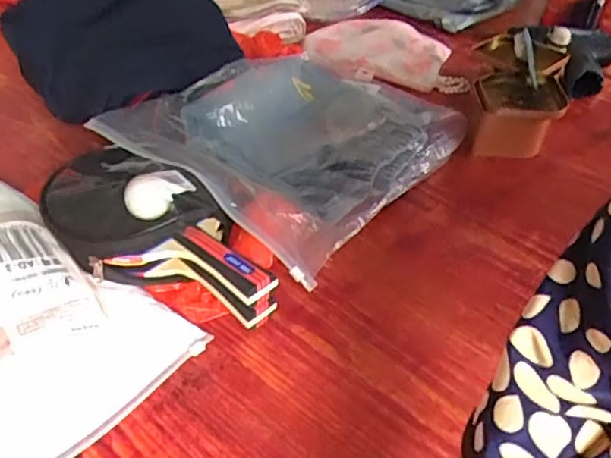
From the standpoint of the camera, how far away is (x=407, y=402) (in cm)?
46.6

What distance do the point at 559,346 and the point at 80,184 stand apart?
1.438 feet

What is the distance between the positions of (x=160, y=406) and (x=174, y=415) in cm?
1.5

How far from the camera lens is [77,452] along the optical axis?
41.0 cm

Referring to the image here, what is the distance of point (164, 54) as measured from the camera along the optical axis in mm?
724

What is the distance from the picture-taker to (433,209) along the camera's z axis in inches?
25.51

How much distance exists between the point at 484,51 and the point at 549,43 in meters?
0.11

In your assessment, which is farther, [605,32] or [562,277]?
[605,32]

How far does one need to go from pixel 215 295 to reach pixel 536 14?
0.94 metres

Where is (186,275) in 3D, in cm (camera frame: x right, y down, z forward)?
(-10.5, 4.1, 51.6)

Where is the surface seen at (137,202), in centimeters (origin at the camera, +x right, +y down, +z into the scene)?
(-14.6, -2.3, 51.2)

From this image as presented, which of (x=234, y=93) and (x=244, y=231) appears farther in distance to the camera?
(x=234, y=93)

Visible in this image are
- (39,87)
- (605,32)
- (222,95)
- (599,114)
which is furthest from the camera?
(605,32)

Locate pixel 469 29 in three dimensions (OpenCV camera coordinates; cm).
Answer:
(27.9, -34.0, 100.0)

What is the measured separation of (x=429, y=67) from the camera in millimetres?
847

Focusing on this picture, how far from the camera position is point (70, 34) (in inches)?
25.97

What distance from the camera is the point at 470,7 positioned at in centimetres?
102.6

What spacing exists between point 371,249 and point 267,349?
0.531 ft

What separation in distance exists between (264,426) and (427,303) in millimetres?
194

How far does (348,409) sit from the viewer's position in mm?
457

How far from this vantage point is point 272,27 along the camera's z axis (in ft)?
2.94

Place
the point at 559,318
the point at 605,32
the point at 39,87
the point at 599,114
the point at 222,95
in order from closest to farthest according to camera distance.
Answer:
the point at 559,318 → the point at 222,95 → the point at 39,87 → the point at 599,114 → the point at 605,32

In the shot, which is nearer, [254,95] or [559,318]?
[559,318]
